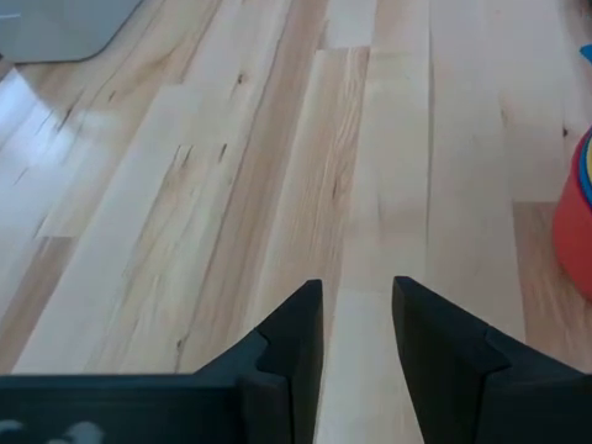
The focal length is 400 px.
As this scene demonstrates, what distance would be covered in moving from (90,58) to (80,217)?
0.666 feet

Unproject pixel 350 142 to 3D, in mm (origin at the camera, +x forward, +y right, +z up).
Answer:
(257, 36, 51)

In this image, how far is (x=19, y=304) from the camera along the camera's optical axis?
0.25m

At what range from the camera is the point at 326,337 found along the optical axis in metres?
0.19

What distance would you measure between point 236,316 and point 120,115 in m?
0.21

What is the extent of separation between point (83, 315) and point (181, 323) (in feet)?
0.21

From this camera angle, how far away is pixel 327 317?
197mm

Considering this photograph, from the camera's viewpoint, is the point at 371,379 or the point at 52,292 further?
the point at 52,292

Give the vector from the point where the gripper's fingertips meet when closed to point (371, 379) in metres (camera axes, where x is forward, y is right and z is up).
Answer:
(0.068, 0.017, -0.050)

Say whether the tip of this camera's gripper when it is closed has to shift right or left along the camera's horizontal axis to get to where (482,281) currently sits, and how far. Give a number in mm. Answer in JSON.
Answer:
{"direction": "right", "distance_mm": 74}

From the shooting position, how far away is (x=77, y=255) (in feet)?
0.86

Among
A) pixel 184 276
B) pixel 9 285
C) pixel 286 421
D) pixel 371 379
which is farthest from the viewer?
pixel 9 285

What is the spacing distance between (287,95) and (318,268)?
14.6 centimetres

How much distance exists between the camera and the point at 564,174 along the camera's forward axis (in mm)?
207

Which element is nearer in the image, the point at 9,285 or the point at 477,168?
the point at 477,168

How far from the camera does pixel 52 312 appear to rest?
241mm

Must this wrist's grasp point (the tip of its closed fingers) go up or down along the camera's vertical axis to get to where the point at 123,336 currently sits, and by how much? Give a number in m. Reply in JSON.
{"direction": "down", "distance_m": 0.041}

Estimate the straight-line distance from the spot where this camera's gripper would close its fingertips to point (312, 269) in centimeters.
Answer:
10.5

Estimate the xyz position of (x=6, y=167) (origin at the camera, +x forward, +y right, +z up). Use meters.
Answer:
(0.332, -0.231, 0.044)

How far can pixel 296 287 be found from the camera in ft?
0.69

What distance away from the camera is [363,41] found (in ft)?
1.02

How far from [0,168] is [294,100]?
243 mm

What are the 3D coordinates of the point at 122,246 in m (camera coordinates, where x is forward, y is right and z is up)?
(0.256, -0.108, -0.015)

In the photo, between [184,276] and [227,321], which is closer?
[227,321]

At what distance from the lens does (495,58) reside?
26.6 centimetres

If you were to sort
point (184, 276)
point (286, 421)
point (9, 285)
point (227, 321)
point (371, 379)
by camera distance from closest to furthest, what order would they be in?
point (286, 421) < point (371, 379) < point (227, 321) < point (184, 276) < point (9, 285)

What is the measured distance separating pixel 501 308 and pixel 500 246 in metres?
0.03
